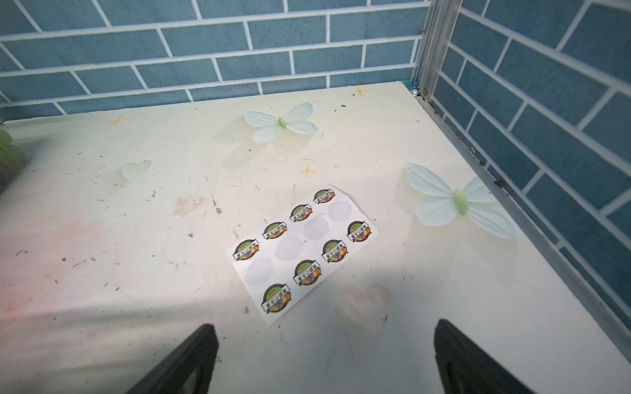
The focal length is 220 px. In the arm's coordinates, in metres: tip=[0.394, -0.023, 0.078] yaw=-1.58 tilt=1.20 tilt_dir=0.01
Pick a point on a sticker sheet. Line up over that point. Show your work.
Sticker sheet: at (288, 256)
Spot straight below the gripper: (323, 361)
Gap right in the picture ≈ -0.030 m
Gap up in the picture ≈ 0.070 m
Picture right, in the arm's axes = (cos(yaw), sin(yaw)) = (cos(-1.58), sin(-1.58)) = (-0.009, -1.000)
Picture up, in the arm's axes = (-sin(yaw), cos(yaw)) = (1.000, -0.009)
Move = gap right · picture right + gap up · picture up = -0.030 · (-0.009, -1.000) + 0.070 · (1.000, -0.009) = (0.070, 0.029) m
New position = tip + move = (0.394, -0.023) + (0.070, 0.029) = (0.464, 0.006) m
Distance to move = √(0.070² + 0.029²) = 0.076 m
Already lined up (within 0.02 m)? 0.076 ≥ 0.02, so no
